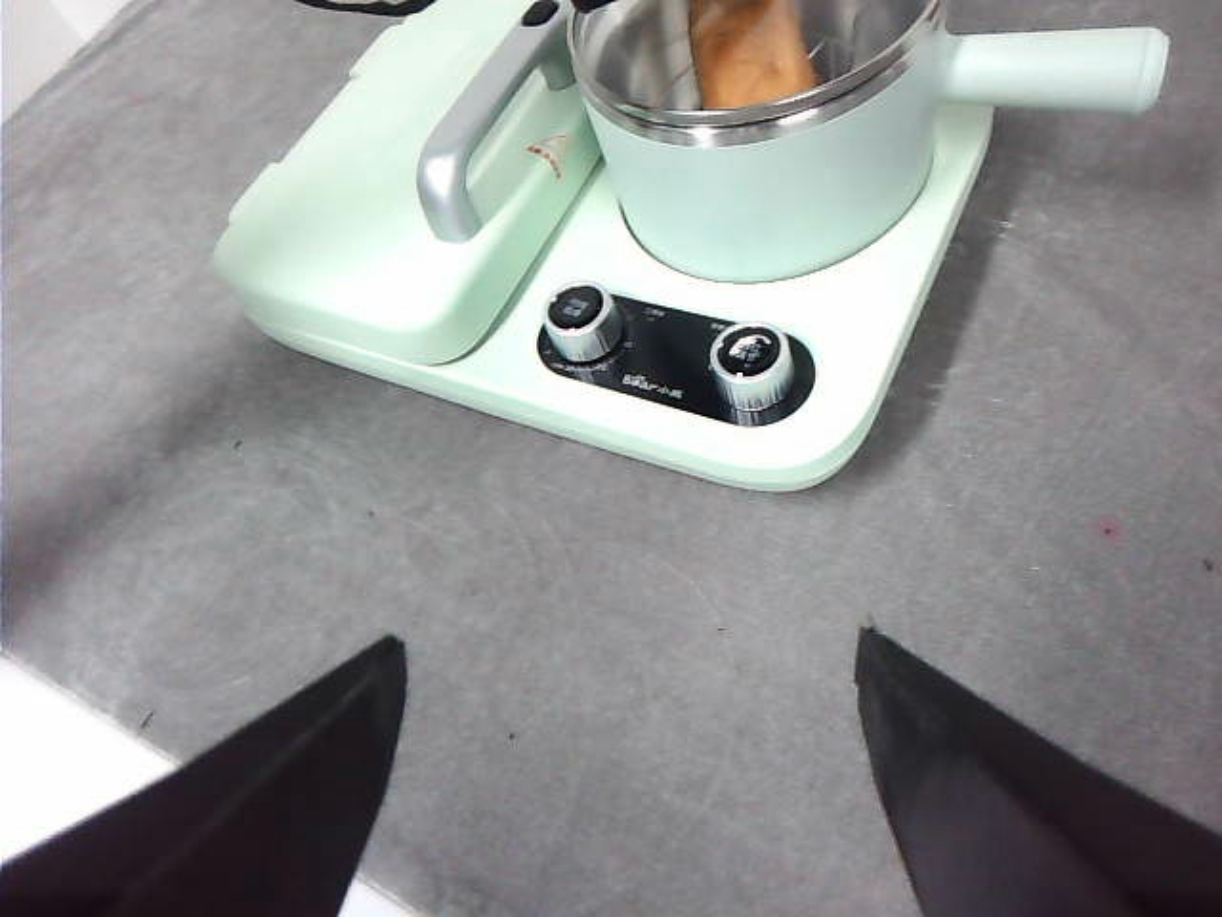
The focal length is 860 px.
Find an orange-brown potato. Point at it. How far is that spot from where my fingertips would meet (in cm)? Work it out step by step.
Where the fingertips would meet: pixel (633, 662), depth: about 12.3 cm
Orange-brown potato: pixel (755, 48), depth: about 35.9 cm
Forward = object depth - fingertip depth = 35.9 - 12.3 = 23.6 cm
Right of the fingertips: about 5.2 cm
Down from the fingertips: about -19.9 cm
Straight-line distance = sqrt(forward^2 + right^2 + down^2) = sqrt(23.6^2 + 5.2^2 + (-19.9)^2) = 31.3 cm
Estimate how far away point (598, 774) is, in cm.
35.9
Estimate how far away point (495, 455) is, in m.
0.46
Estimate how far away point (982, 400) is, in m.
0.40
